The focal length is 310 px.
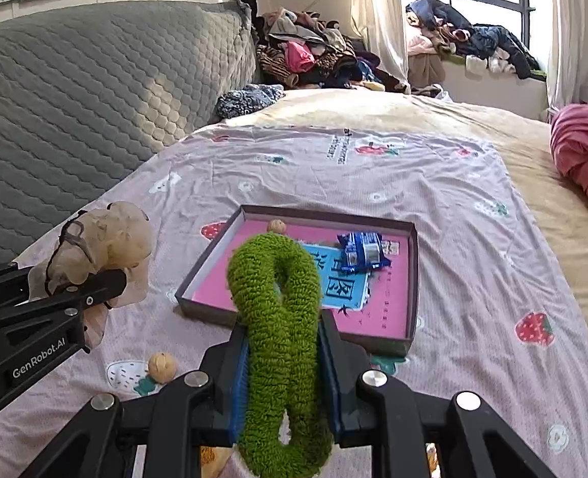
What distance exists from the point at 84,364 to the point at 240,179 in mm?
495

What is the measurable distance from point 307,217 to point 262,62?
1.507m

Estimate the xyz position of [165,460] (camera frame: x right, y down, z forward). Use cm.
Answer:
(-2.5, 4.3, 4.6)

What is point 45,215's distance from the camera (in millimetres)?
588

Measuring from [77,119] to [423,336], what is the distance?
3.026 ft

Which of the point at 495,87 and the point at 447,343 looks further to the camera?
the point at 495,87

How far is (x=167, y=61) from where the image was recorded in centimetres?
96.5

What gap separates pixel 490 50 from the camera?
194.1cm

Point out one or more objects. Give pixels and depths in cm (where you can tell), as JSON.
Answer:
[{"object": "blue wrapped packet", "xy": [360, 251], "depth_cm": 43.9}, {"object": "walnut", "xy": [162, 365], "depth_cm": 30.4}, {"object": "fuzzy green scrunchie", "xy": [276, 341], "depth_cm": 9.5}, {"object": "small round nut", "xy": [276, 226]}]

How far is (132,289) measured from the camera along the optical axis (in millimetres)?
182

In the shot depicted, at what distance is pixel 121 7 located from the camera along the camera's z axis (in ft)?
2.474

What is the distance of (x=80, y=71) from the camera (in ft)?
2.075

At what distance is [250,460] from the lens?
0.262 feet

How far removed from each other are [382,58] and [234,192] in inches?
81.30

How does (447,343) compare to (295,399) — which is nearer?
(295,399)

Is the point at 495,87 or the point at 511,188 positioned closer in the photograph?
the point at 511,188

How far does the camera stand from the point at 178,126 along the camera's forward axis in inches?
41.91

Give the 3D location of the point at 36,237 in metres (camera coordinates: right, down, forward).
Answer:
(-0.620, -0.002, 0.563)
